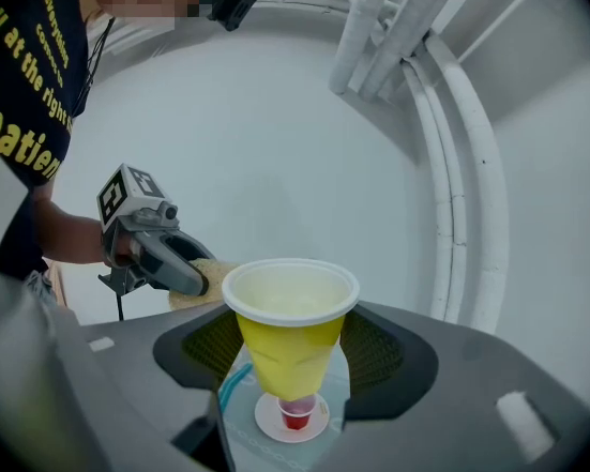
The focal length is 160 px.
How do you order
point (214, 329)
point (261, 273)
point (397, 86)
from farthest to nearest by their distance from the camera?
1. point (397, 86)
2. point (261, 273)
3. point (214, 329)

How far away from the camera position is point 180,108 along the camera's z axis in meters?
0.685

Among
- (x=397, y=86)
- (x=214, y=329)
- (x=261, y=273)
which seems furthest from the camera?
(x=397, y=86)

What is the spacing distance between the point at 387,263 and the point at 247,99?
3.926 ft

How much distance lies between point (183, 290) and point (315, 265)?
0.443 feet

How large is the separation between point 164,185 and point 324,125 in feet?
3.024

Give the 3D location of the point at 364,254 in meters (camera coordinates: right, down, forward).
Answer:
(0.341, 0.093, 0.757)

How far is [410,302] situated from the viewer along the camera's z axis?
2.542 feet

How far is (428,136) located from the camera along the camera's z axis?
18.56 inches

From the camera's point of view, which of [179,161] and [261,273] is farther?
[179,161]

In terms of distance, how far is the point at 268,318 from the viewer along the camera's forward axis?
6.1 centimetres

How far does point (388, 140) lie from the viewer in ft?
2.558

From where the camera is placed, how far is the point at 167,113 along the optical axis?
2.216 feet

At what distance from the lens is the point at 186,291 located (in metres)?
0.142

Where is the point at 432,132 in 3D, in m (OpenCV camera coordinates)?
(0.550, -0.401, 0.449)

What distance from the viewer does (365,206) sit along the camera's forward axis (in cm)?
76.1

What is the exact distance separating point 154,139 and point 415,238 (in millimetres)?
1620

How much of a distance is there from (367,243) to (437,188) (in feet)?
1.294

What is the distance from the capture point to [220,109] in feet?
2.326

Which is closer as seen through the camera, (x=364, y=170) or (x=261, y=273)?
(x=261, y=273)

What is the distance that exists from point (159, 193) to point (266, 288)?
213mm

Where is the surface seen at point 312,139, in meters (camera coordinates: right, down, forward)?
(0.090, -0.497, 0.746)

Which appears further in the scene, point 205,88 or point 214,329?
point 205,88
